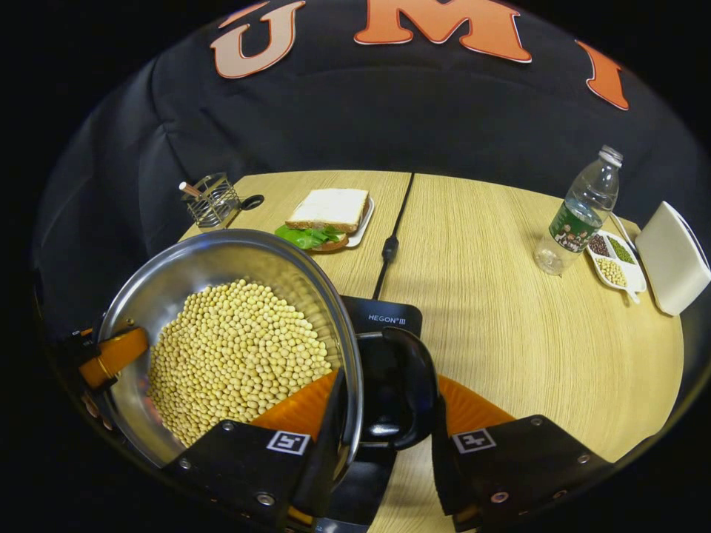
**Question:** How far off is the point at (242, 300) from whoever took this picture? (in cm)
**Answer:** 19.2

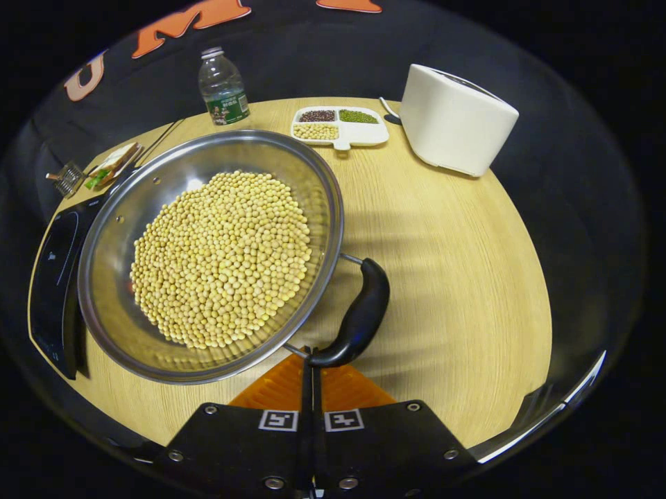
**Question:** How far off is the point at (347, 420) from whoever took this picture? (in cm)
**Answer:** 5.8

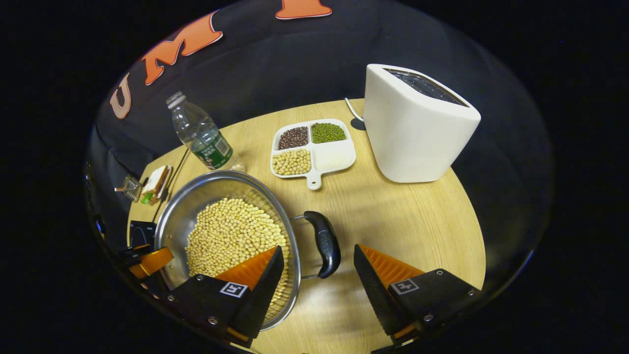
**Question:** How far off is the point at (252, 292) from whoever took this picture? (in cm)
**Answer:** 7.0

